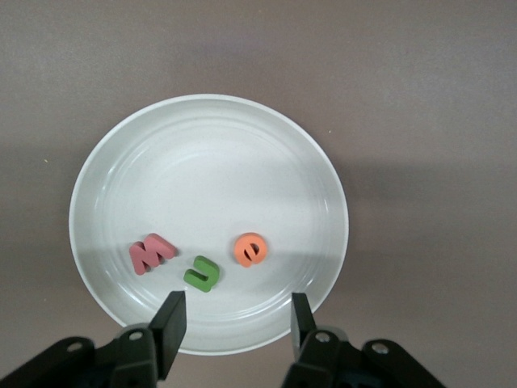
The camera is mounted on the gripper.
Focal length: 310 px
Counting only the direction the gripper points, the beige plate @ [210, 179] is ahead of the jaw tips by 79 millimeters.
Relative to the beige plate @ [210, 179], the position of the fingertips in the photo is lower.
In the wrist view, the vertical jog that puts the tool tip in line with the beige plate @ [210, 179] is 63 millimeters up.
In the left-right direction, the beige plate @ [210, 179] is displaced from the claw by 26 millimeters to the left.
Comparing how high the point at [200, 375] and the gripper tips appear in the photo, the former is lower.
